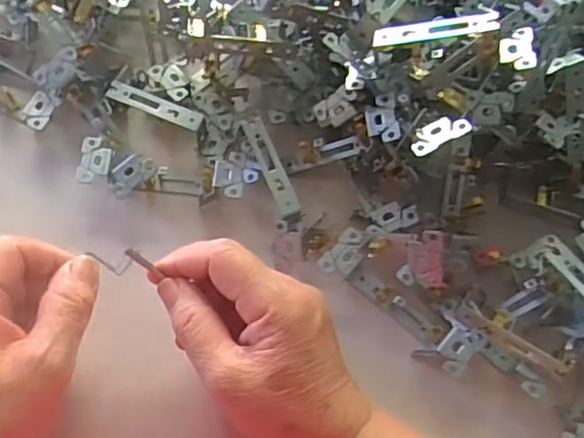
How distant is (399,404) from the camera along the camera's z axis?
0.359 metres

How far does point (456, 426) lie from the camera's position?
35.8 centimetres

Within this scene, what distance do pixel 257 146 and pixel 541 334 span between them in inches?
8.29

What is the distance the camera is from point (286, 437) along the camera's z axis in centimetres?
29.4

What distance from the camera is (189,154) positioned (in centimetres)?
42.5

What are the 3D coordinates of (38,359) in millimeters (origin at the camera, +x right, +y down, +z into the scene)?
(-120, 66, 282)

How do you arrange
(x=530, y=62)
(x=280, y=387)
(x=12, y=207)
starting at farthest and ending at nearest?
(x=12, y=207) > (x=530, y=62) > (x=280, y=387)

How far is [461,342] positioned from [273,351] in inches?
4.97

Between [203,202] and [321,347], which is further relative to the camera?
[203,202]

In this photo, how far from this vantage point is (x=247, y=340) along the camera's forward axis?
1.008 ft

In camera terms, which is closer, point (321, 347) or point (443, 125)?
point (321, 347)

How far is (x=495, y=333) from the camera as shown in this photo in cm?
36.0

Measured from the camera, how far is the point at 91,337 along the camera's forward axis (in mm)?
368

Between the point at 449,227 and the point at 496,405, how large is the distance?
0.110 meters

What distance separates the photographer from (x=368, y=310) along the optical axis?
388mm

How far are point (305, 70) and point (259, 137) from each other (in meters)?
0.051

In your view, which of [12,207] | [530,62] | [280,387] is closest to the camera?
[280,387]

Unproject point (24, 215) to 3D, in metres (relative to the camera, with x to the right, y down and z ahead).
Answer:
(-0.177, -0.002, 0.401)

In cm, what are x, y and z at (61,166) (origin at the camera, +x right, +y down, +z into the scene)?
(-15.7, -3.5, 41.6)

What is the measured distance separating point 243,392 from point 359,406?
0.206 ft

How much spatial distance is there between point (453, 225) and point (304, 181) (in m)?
0.103

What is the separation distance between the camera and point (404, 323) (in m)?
0.388

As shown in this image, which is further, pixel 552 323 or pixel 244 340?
pixel 552 323
